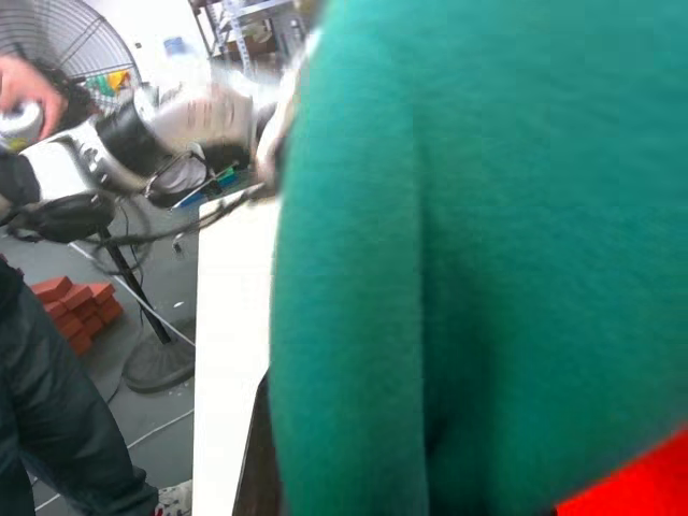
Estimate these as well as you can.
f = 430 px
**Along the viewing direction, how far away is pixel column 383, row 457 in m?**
About 0.061 m

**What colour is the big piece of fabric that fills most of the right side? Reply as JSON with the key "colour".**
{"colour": "green"}

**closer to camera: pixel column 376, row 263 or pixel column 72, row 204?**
Pixel column 376, row 263

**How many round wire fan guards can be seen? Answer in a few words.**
Just one.

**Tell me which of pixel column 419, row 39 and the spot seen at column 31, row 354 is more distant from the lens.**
The spot seen at column 31, row 354

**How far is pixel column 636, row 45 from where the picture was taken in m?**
About 0.059 m

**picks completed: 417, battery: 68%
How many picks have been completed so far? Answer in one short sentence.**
So far, 417 picks have been completed.

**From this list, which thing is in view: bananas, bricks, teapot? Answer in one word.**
Bricks

